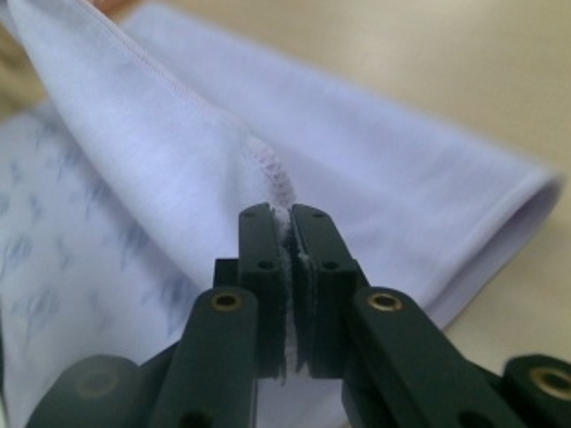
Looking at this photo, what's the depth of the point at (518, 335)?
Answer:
17.1 cm
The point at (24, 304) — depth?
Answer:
21.2 cm
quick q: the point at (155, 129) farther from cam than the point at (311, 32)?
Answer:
no
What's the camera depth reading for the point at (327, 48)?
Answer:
31.4 cm
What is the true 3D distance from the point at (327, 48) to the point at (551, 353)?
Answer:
24.5 cm
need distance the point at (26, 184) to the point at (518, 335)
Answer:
30.5 cm
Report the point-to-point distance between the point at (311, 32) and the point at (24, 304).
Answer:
28.8 cm
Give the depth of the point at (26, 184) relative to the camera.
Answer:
26.9 cm
